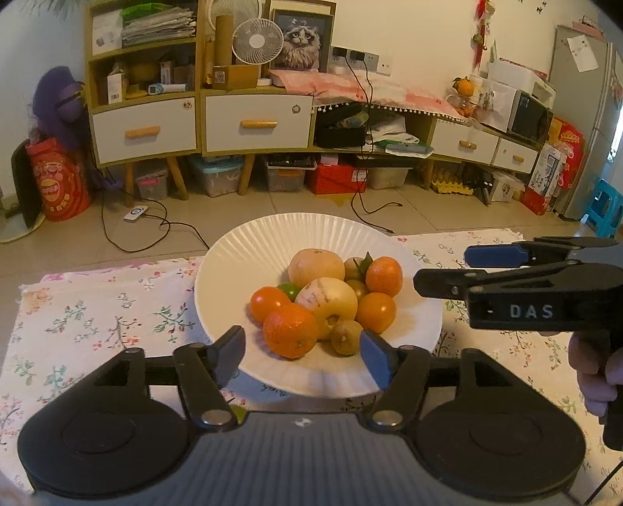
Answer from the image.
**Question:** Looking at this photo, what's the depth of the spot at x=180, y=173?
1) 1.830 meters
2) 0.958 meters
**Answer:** 2

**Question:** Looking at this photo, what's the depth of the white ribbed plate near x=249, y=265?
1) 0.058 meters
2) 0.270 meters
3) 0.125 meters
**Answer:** 2

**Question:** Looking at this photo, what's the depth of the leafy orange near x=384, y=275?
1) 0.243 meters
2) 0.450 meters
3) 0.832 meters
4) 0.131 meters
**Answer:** 1

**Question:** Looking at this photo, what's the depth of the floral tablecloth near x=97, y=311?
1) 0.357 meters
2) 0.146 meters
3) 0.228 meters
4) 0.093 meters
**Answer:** 3

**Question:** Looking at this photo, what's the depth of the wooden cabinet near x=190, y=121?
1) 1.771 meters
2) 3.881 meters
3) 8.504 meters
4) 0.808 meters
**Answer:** 4

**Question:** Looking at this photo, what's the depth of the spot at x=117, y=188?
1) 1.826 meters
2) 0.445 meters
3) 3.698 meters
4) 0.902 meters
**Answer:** 4

